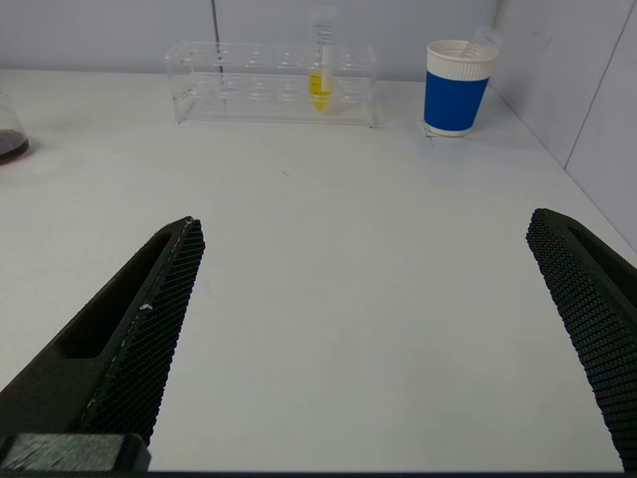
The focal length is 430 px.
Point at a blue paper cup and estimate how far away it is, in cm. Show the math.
Pixel: (457, 74)
Endpoints: (457, 135), (463, 40)
Span in the image = sqrt((463 - 457)^2 + (135 - 40)^2) = 95 px
Actual span: about 11.0 cm
Depth = focal length * actual span / span in the image = 430 * 11.0 / 95 = 49.8 cm
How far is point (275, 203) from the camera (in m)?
0.38
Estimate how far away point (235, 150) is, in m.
0.46
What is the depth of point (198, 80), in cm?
52.5
